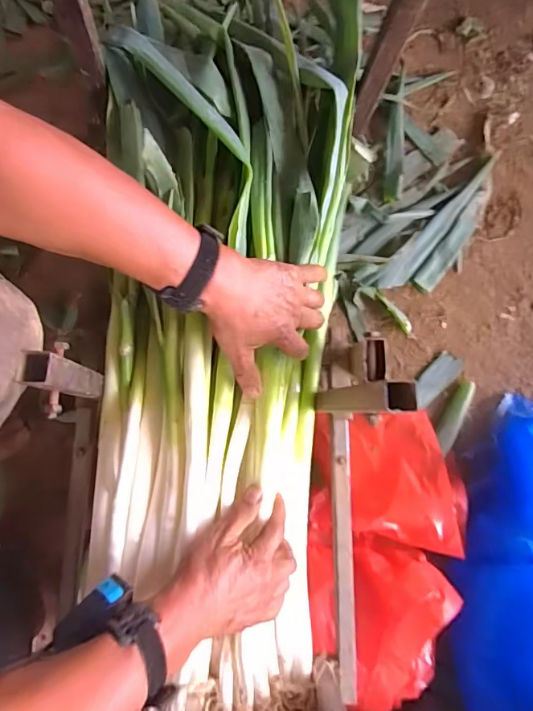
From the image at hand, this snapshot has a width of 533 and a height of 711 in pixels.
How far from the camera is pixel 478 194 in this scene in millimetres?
842

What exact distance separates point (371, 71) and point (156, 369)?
0.40 metres

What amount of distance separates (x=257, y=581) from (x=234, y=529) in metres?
0.05

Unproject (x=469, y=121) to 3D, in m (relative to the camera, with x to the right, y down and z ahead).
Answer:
(0.392, -0.467, 0.889)

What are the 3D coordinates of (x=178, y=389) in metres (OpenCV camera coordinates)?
(-0.097, 0.031, 0.488)

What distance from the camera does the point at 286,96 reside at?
1.723 ft

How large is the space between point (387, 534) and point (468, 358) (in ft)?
1.03

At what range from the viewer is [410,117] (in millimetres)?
867

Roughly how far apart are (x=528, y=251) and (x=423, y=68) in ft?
1.39

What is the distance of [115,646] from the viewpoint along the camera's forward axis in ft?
1.20

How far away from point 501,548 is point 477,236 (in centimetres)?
50.0

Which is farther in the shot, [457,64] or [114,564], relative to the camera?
[457,64]

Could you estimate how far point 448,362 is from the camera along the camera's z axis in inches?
31.36

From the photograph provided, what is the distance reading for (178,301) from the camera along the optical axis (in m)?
0.39

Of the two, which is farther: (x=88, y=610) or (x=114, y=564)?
(x=114, y=564)

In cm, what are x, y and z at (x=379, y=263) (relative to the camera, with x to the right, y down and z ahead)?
(18.5, -16.4, 78.7)

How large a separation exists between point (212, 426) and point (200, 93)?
0.36 m

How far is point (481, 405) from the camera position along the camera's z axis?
0.78m

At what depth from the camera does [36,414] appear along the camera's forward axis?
2.194ft

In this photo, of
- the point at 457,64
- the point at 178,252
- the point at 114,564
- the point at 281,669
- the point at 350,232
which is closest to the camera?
the point at 178,252

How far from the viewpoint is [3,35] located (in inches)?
30.47

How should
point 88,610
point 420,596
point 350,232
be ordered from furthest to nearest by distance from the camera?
1. point 350,232
2. point 420,596
3. point 88,610

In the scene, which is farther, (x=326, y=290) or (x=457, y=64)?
(x=457, y=64)
